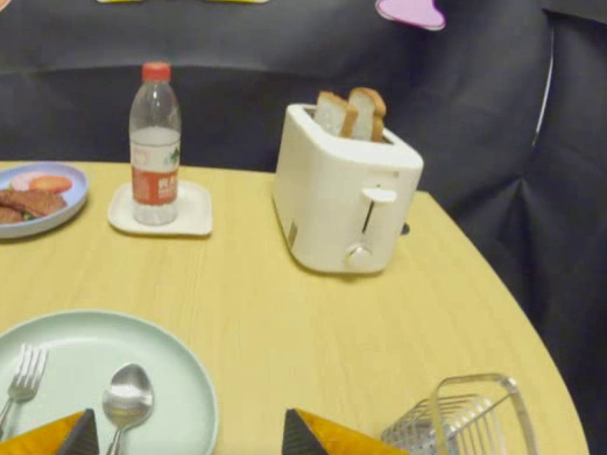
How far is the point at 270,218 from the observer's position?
0.54 m

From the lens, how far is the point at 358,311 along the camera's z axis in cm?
40.1

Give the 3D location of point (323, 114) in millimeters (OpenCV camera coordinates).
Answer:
(33, -169, 477)

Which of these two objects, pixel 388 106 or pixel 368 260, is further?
pixel 388 106

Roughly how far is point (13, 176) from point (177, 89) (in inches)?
14.37

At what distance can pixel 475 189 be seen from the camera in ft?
2.96

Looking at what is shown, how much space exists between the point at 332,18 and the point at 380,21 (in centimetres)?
10.5

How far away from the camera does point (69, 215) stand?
423 mm

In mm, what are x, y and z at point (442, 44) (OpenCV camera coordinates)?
(348, -464, 708)

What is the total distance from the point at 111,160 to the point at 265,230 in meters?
0.43

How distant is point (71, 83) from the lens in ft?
1.96

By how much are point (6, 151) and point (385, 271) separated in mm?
801

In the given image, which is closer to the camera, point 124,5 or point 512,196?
point 124,5

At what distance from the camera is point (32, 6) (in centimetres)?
47.3

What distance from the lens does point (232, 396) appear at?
0.904ft

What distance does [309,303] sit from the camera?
15.65 inches

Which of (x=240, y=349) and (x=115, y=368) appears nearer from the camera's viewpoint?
(x=115, y=368)
